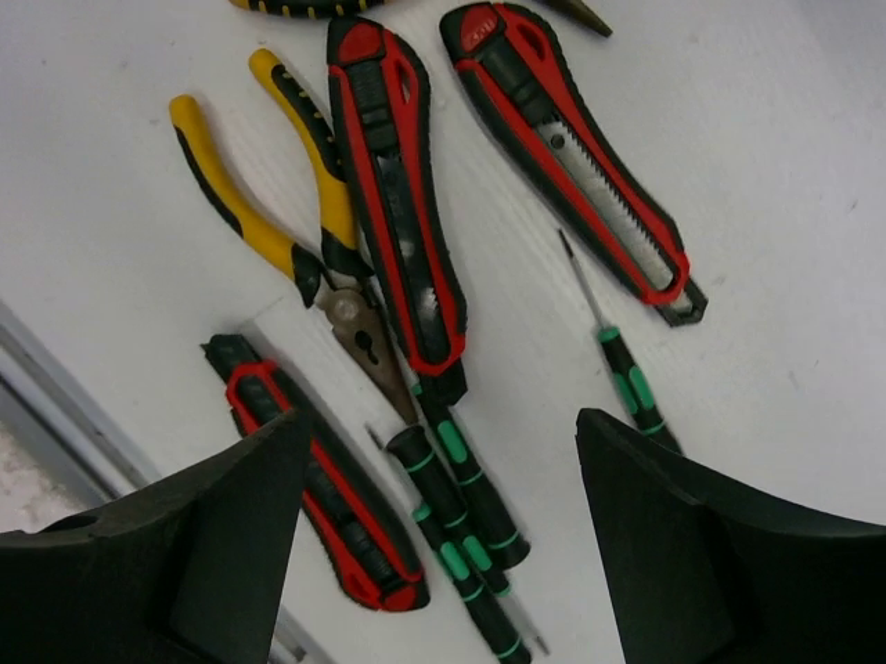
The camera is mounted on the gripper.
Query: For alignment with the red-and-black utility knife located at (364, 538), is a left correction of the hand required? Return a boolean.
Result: true
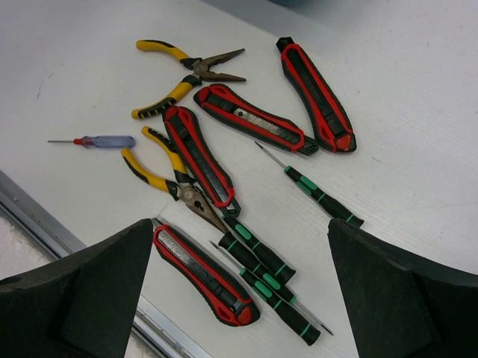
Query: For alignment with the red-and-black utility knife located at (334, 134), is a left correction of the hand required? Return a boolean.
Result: false
